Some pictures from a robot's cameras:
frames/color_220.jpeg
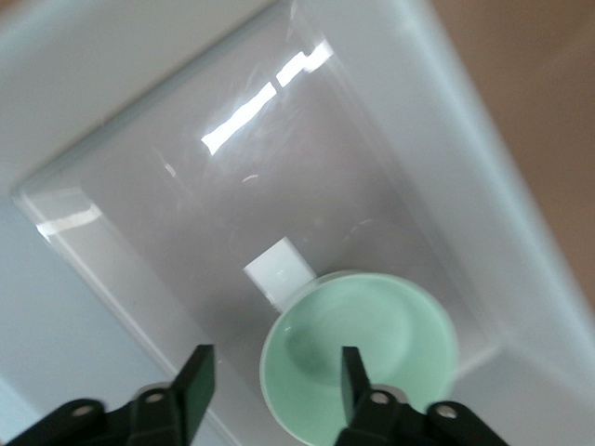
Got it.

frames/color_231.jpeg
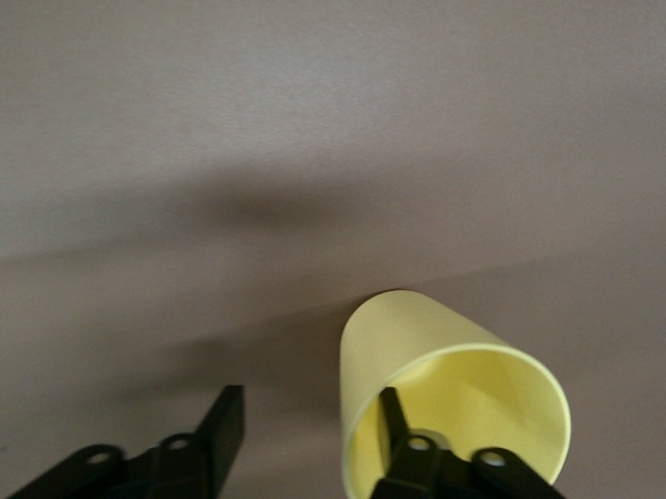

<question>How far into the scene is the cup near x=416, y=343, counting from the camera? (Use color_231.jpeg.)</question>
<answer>Maybe 5.4 inches.</answer>
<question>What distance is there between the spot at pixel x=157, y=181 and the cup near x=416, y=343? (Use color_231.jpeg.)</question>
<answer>Close to 5.1 inches.</answer>
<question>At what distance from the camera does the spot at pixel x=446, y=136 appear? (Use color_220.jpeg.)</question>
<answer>I'd estimate 9.4 inches.</answer>
